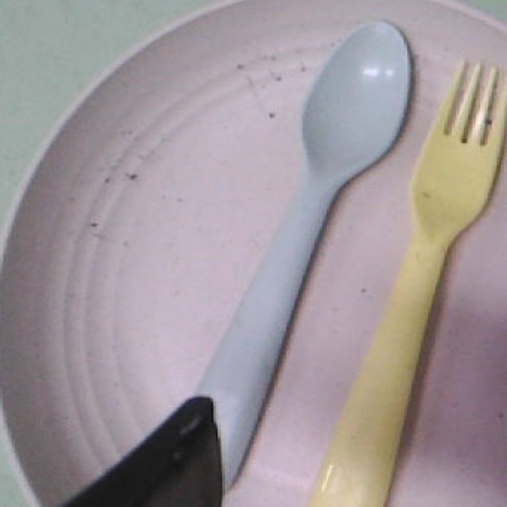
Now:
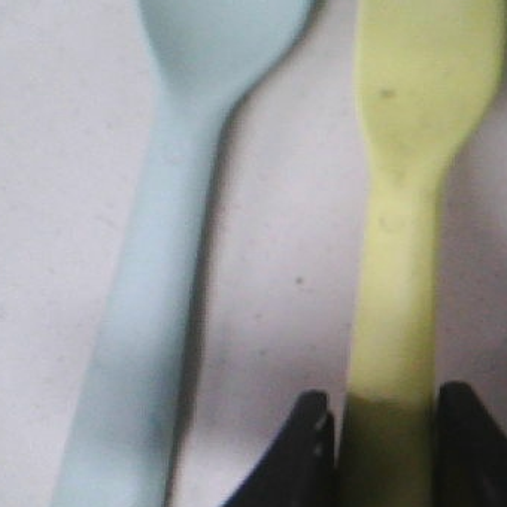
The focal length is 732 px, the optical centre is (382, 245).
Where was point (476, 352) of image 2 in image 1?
[466, 348]
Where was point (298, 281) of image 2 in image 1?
[363, 290]
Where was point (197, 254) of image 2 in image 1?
[306, 265]
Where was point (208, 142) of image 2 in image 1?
[325, 201]
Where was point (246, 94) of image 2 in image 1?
[351, 180]
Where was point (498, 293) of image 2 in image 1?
[484, 313]
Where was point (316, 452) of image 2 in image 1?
on the gripper
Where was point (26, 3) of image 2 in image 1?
[232, 118]
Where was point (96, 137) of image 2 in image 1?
[257, 195]
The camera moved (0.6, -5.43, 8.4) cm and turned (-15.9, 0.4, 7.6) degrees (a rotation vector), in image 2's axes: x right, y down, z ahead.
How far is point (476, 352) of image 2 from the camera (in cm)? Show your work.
Same point in image 1: (466, 348)
Lens distortion: small
With the camera's turn undone = (466, 348) rotated by (15.9, -0.4, -7.6) degrees = (460, 132)
Parallax in y = 132 − 352 = -220 px
Pixels from centre = 132 − 245 = -113 px
Depth = (focal length × move down − pixels from centre × move ahead) / parallax = (732 × (-5.43) − (-113) × 8.4) / (-220) = (-3974.76 − (-949.2)) / (-220) = -3025.56 / (-220) = 13.8 cm
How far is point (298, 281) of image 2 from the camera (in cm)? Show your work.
Same point in image 1: (363, 290)
Lens distortion: small
With the camera's turn undone = (363, 290) rotated by (15.9, -0.4, -7.6) degrees = (350, 87)
Parallax in y = 87 − 281 = -194 px
Pixels from centre = 87 − 245 = -158 px
Depth = (focal length × move down − pixels from centre × move ahead) / parallax = (732 × (-5.43) − (-158) × 8.4) / (-194) = (-3974.76 − (-1327.2)) / (-194) = -2647.56 / (-194) = 13.6 cm
